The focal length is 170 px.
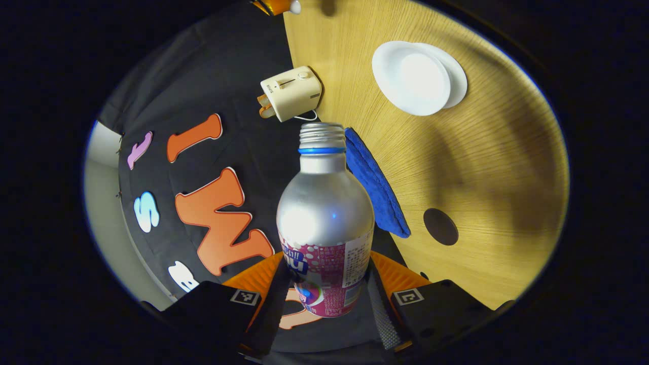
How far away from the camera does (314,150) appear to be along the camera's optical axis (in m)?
0.082

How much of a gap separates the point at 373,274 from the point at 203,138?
72.7 centimetres

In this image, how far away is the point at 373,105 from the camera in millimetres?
229

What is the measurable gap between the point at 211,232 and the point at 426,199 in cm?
59.6

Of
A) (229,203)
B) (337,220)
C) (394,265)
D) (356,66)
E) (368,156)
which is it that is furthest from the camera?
(229,203)

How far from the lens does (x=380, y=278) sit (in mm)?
87

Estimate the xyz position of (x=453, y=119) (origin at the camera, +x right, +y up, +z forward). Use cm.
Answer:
(12.9, 7.5, 11.0)

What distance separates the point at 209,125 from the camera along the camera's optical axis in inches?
20.27

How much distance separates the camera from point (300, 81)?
1.083 ft

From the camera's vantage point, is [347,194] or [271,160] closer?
[347,194]

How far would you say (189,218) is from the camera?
0.426m

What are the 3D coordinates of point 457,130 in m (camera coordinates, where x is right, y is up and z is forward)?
(0.134, 0.063, 0.113)

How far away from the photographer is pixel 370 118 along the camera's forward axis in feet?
0.858

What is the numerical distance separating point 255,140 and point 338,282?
22.23 inches

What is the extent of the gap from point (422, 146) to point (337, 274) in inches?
7.74

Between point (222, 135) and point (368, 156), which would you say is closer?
point (368, 156)

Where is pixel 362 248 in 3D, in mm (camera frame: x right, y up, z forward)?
(22, -41, 85)

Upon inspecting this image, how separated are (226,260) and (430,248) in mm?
578

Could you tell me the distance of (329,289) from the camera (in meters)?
0.086

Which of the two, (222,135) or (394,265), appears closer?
(394,265)

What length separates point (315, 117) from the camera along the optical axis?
56.7 centimetres

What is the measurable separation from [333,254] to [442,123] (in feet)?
0.579

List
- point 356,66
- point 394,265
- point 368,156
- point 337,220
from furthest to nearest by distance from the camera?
1. point 368,156
2. point 356,66
3. point 394,265
4. point 337,220
